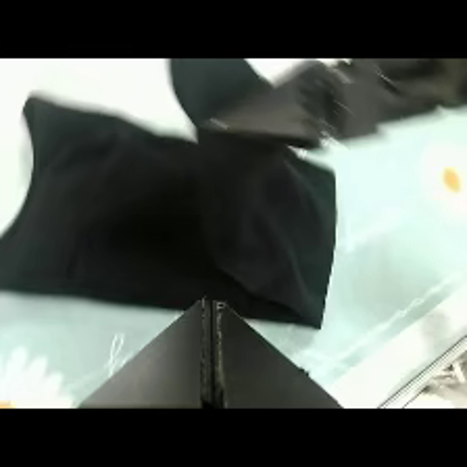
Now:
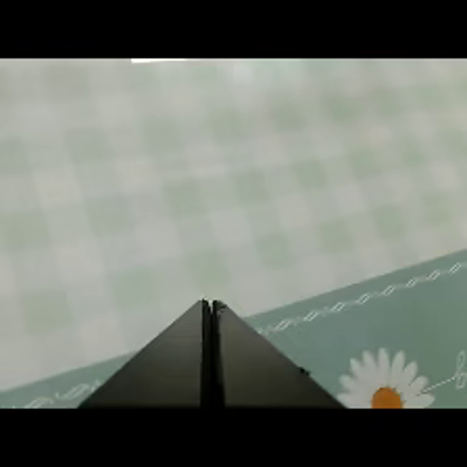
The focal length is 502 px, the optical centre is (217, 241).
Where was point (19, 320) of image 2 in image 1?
out of view
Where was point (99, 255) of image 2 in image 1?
out of view
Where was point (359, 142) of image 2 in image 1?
out of view
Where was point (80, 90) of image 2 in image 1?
out of view
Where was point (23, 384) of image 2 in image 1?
out of view
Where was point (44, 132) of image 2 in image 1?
out of view
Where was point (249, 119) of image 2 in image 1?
out of view
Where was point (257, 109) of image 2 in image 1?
out of view
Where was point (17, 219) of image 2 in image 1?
out of view
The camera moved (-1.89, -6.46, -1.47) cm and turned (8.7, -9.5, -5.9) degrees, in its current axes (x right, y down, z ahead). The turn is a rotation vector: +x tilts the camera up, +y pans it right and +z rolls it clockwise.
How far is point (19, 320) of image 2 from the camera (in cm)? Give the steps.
Match in image 1: out of view, so can't triangulate
Depth ≈ 43.0 cm
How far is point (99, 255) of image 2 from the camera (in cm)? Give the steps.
Match in image 1: out of view, so can't triangulate
Depth ≈ 47.0 cm
